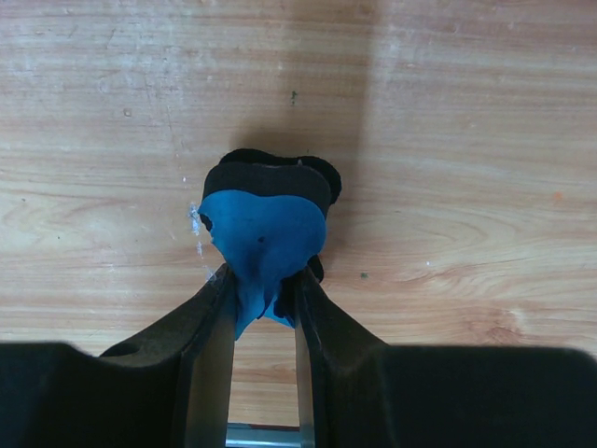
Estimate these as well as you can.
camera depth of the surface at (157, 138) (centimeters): 12.6
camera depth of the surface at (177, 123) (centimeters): 12.3
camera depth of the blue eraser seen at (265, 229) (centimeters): 11.2
